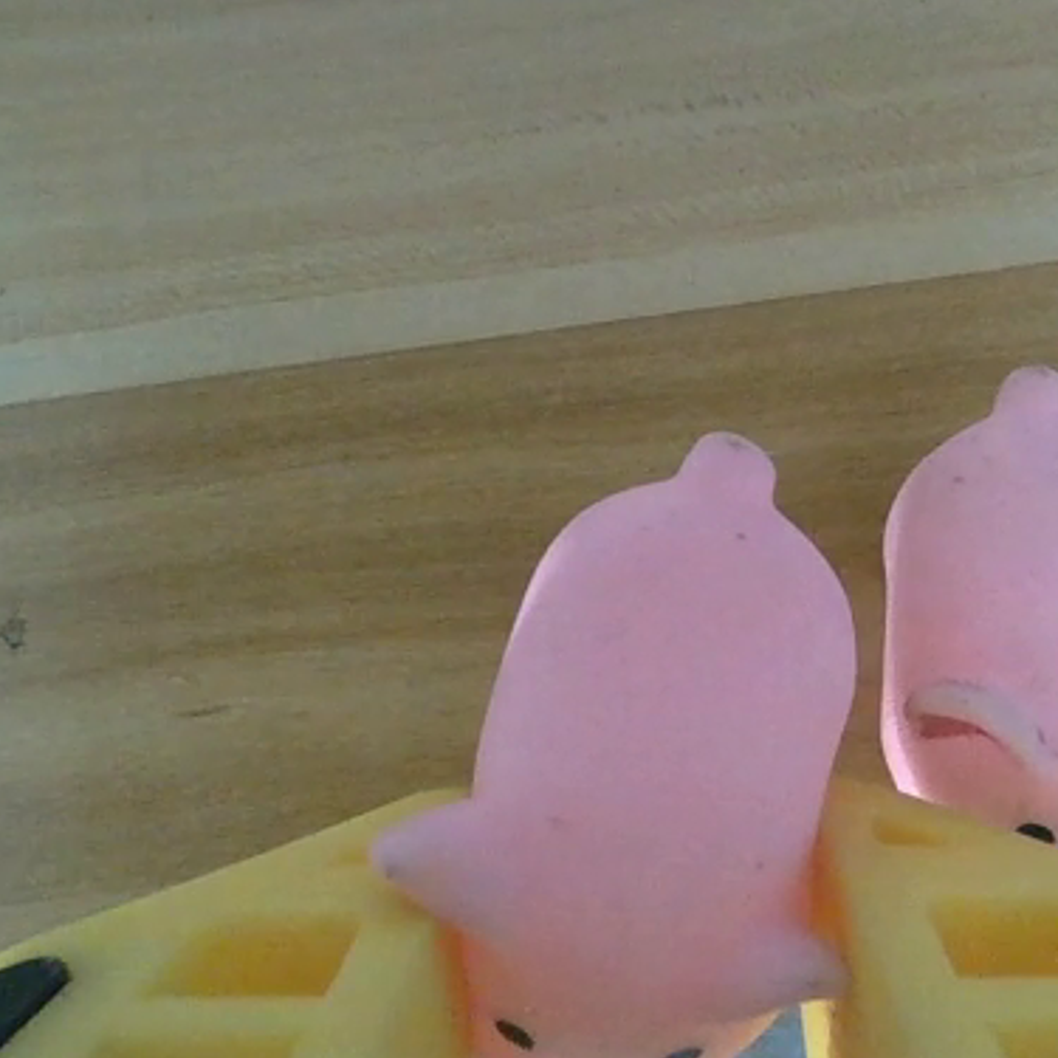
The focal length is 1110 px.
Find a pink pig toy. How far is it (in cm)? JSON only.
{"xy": [616, 878], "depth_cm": 7.2}
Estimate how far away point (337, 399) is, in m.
0.138
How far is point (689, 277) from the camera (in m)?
0.143
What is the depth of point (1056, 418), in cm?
10.5
